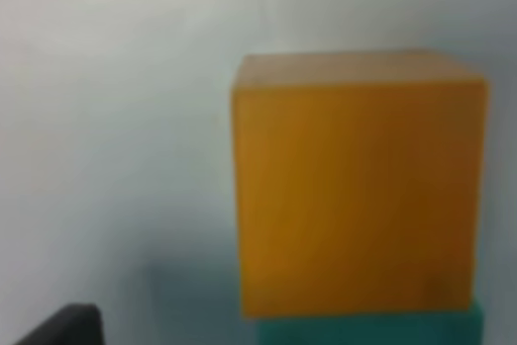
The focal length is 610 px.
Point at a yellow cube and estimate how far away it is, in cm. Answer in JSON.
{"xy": [357, 147], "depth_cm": 9.8}
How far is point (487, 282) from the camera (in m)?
0.155
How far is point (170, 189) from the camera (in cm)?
14.2
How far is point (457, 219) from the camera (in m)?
0.103
